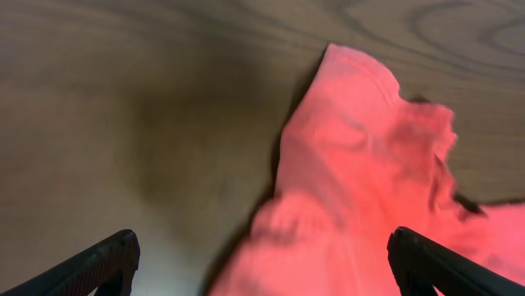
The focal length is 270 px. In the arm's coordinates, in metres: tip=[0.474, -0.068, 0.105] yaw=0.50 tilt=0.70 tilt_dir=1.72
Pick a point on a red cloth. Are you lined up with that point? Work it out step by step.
Red cloth: pixel (365, 180)
Where the gripper would land if it went straight down: (221, 220)
Offset right in the image ≈ 0.126 m
Offset up in the image ≈ 0.034 m
Image right, in the arm's axes = (cos(yaw), sin(yaw)) = (cos(0.50), sin(0.50)) = (0.878, 0.479)
Image up, in the arm's axes = (-sin(yaw), cos(yaw)) = (-0.479, 0.878)
Move = offset right × image right + offset up × image up = 0.126 × (0.878, 0.479) + 0.034 × (-0.479, 0.878) = (0.094, 0.090) m
New position = tip + move = (0.474, -0.068) + (0.094, 0.090) = (0.568, 0.022) m
Distance to move = √(0.094² + 0.090²) = 0.130 m
Lined up (within 0.02 m)? 0.130 ≥ 0.02, so no
